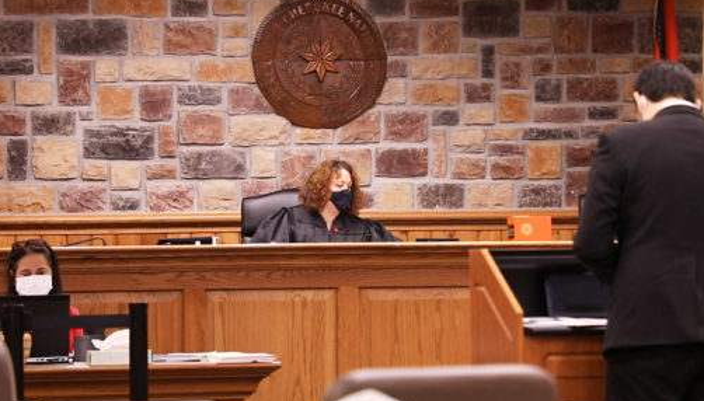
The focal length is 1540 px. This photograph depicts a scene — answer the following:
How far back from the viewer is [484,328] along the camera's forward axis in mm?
4771

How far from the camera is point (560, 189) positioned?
10.4m

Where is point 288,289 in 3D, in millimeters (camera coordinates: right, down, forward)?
(-294, 410, 7136)

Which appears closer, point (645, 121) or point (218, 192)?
point (645, 121)

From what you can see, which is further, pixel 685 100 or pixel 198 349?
pixel 198 349

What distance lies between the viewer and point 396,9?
10.3 metres

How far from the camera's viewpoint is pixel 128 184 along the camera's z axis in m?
10.1

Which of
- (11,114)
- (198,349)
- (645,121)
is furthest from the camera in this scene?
(11,114)

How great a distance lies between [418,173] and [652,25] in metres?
1.91

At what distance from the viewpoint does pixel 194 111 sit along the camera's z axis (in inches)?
398

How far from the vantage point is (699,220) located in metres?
4.18

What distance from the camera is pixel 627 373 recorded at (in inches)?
164

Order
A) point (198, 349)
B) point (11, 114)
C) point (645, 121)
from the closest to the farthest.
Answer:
point (645, 121) → point (198, 349) → point (11, 114)

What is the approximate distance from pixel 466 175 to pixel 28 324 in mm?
5566

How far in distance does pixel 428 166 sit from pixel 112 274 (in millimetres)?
3593

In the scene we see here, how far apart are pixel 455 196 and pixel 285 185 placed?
3.74ft

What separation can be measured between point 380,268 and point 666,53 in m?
3.64

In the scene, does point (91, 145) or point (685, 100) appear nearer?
point (685, 100)

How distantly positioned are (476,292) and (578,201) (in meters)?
5.42

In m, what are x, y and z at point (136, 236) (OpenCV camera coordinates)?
(-1.39, 0.23, 9.99)

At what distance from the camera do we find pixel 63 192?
9.99m

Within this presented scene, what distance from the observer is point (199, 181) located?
33.1 ft

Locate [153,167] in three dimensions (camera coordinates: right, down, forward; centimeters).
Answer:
(-129, -21, 1009)
